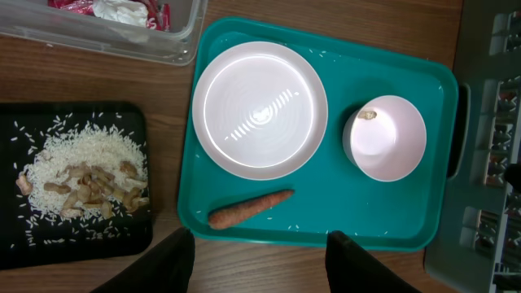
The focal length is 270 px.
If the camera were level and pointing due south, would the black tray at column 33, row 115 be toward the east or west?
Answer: east
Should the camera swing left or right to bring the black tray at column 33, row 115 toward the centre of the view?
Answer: left
